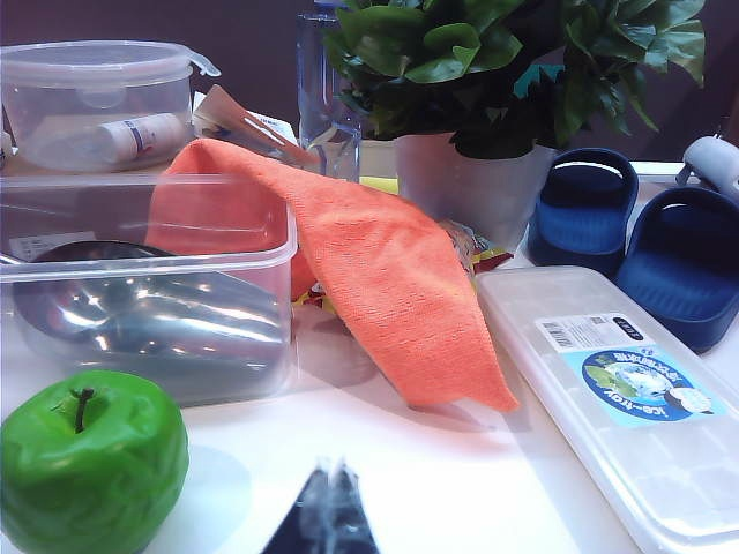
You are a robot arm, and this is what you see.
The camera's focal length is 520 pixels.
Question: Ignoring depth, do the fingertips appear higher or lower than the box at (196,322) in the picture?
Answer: Lower.

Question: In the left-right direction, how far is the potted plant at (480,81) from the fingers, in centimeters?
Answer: Right by 7.2cm.

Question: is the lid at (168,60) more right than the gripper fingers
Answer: No.

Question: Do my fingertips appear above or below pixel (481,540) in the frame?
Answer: Above.

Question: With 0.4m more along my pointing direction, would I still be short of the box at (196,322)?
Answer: No.

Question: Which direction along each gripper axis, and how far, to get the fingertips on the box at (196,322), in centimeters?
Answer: Left by 9.5cm / down by 9.5cm / forward by 17.3cm.

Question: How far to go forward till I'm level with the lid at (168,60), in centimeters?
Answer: 38.4cm.

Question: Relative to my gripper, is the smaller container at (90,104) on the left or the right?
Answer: Left.

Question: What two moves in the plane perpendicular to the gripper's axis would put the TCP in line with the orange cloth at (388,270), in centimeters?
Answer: Right by 1.2cm / down by 8.8cm.

